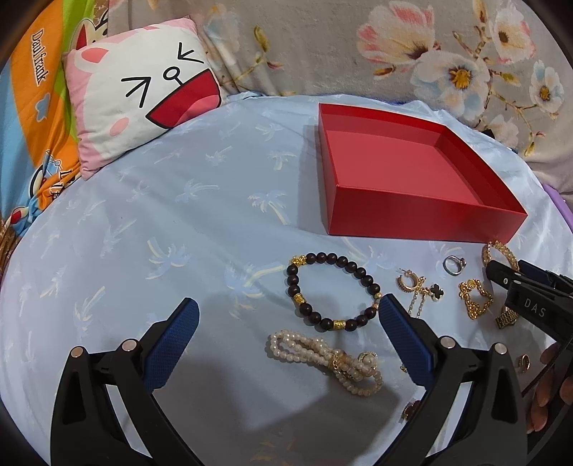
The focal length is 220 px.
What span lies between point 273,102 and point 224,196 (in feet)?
1.02

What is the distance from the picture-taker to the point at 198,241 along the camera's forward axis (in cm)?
17.6

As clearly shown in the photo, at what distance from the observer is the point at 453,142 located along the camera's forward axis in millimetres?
274

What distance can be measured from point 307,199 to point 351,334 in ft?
0.44

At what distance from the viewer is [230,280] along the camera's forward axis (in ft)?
0.49

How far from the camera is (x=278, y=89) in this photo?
472mm

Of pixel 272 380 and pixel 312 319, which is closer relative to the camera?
pixel 272 380

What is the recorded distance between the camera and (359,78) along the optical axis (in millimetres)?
406

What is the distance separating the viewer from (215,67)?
44.3 cm

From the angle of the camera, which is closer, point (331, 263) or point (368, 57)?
point (331, 263)

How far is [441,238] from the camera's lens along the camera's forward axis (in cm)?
17.3

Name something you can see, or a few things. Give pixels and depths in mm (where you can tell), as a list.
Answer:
- dark bead bracelet (331, 290)
- pearl bracelet (325, 355)
- empty red box (411, 211): 155 mm
- cat-face pillow (144, 104): 295 mm

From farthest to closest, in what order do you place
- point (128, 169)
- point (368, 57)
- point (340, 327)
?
1. point (368, 57)
2. point (128, 169)
3. point (340, 327)

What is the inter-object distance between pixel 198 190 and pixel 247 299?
0.470 feet

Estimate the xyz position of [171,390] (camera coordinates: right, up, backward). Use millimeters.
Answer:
(-71, -96, -95)

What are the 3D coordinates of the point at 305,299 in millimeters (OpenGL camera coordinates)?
(13, -44, -142)

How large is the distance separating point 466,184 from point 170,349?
381 mm

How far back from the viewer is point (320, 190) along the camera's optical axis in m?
0.22
